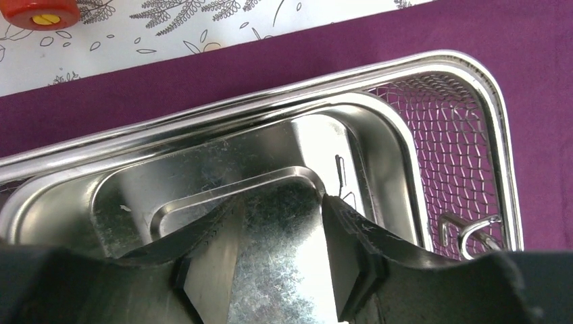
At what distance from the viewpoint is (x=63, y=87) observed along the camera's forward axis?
0.142 meters

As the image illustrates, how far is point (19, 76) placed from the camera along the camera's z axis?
0.455ft

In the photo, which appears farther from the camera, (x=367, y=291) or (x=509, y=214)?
(x=509, y=214)

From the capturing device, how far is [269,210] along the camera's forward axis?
15.8 centimetres

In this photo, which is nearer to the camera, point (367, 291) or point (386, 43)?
point (367, 291)

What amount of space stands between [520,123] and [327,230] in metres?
0.140

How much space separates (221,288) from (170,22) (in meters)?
0.127

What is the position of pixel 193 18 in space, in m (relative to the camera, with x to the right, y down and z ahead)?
(-0.047, -0.073, 0.144)

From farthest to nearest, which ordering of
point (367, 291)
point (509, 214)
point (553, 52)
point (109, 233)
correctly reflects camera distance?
point (553, 52) → point (109, 233) → point (509, 214) → point (367, 291)

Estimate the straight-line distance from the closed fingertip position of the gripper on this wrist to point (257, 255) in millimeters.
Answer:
37

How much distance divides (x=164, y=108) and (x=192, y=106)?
1.4cm

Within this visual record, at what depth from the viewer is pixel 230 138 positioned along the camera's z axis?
0.150m

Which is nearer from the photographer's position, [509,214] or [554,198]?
[509,214]

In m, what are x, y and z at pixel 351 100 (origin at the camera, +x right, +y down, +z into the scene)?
(0.024, -0.024, 0.107)

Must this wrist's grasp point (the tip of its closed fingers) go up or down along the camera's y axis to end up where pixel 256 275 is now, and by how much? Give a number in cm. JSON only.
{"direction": "down", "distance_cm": 4.3}

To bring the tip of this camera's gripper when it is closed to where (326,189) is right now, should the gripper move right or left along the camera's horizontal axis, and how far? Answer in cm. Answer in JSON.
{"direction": "right", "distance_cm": 2.3}

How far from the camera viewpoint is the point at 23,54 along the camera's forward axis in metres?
0.138

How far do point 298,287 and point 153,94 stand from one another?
0.132m

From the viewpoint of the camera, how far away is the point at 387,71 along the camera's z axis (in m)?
0.090

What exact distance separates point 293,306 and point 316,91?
13.4cm

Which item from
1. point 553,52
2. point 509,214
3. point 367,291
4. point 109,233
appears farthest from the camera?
point 553,52

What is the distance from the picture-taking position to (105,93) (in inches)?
5.67

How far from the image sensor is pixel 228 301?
0.366 feet

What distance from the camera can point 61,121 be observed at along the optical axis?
14.4 cm

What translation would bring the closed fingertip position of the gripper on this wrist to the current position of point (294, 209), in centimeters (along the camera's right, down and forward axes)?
(0.6, 0.6, 1.0)

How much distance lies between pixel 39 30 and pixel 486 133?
0.631 feet

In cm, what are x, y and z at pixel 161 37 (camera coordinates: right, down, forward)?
(-6.3, -6.4, 14.4)
